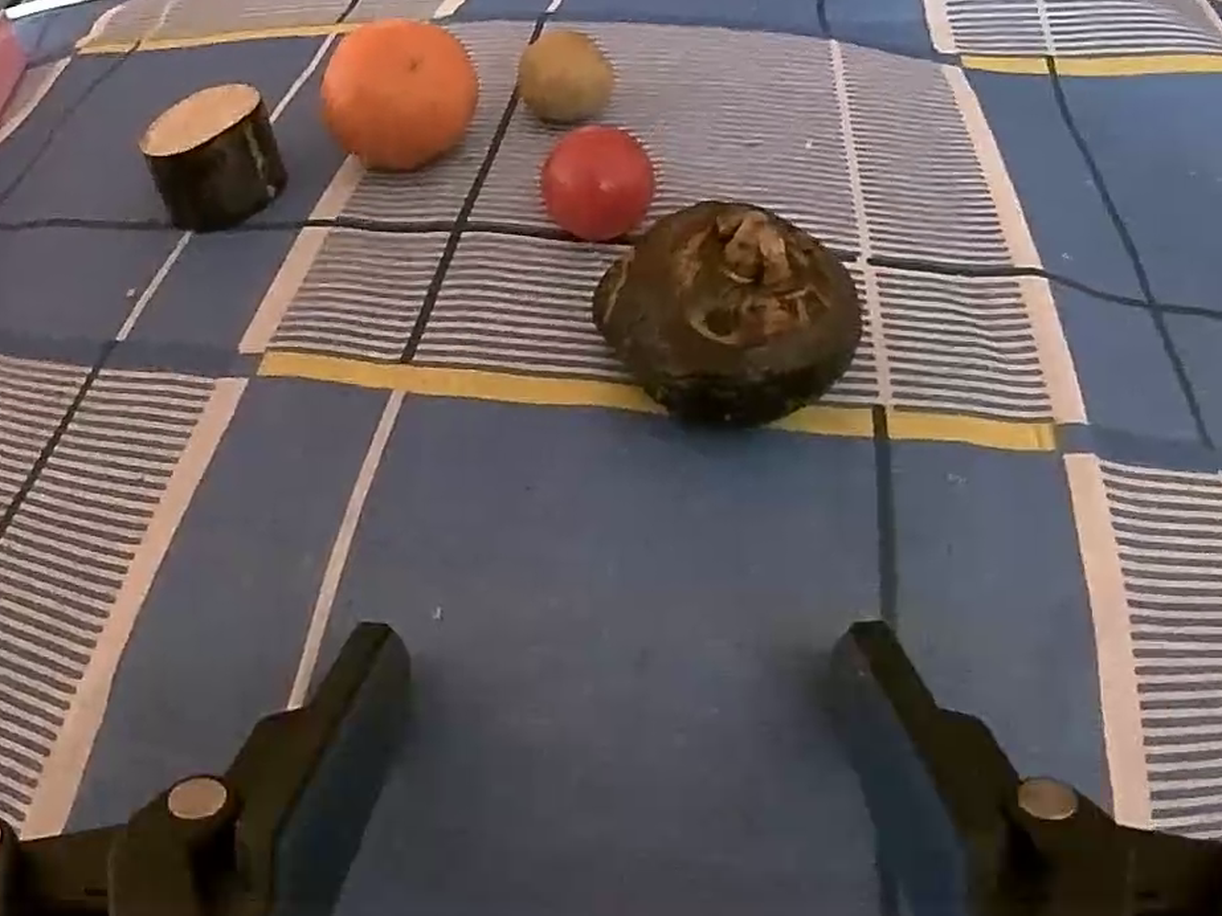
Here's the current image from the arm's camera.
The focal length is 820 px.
Regardless of apparent size in the photo, which is smaller, the dark round fruit @ (728, 310) or the red fruit @ (596, 178)?
Answer:
red fruit
The dark round fruit @ (728, 310) stays put; to reach it, must the tan fruit @ (567, 82) move farther from the camera or closer to it?
Answer:
closer
Starting from the dark round fruit @ (728, 310), which way in the image do you go to reach the tan fruit @ (567, 82): up or down?
Answer:
up
As the camera sees it, how much left or right, up or down, and forward or back does the red fruit @ (596, 178) need to travel to get to the dark round fruit @ (728, 310)? Answer in metres.
Answer:
0.023 to the right; 0.033 down; 0.033 back
